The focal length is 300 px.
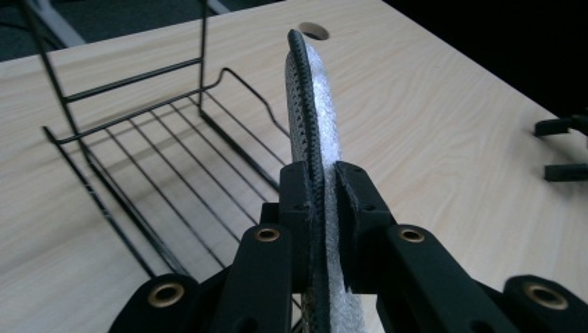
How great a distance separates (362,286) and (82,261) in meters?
0.194

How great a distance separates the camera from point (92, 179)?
0.227 meters

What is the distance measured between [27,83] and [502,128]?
575mm

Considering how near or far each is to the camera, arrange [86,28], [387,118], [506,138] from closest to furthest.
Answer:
1. [387,118]
2. [506,138]
3. [86,28]

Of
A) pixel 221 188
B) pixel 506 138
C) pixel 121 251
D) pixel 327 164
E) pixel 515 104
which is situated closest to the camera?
pixel 327 164

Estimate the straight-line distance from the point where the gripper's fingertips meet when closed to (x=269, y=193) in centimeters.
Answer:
15.5

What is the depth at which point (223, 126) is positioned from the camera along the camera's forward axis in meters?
0.296

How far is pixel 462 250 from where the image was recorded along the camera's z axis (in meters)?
0.288

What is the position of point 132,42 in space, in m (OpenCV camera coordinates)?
(-0.180, -0.138, 0.332)

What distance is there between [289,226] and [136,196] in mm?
194

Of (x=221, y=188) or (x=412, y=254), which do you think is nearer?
(x=412, y=254)

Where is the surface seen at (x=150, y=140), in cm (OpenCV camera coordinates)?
(-12.6, -2.3, 26.4)

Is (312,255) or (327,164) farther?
(327,164)

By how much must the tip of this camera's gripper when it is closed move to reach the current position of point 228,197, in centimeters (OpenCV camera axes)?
(-6.5, 1.8, 13.8)

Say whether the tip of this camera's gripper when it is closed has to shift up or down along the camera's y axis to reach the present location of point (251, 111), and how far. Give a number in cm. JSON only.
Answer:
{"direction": "up", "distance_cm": 6.6}

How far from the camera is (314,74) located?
134mm

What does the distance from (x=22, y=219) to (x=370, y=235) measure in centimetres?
23.5

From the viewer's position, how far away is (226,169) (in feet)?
0.877

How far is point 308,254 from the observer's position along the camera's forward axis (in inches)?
3.17

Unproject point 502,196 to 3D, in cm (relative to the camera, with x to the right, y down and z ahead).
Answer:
(24.6, 3.5, 35.3)

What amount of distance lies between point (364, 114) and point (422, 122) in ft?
0.282

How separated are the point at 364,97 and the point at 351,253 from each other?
339mm

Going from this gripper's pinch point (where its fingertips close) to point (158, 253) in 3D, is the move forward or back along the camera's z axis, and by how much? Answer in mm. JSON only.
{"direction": "forward", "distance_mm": 96}

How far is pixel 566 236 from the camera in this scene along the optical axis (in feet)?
1.125

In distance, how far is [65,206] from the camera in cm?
21.1

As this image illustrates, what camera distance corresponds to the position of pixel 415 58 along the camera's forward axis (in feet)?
1.630

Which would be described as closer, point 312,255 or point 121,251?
point 312,255
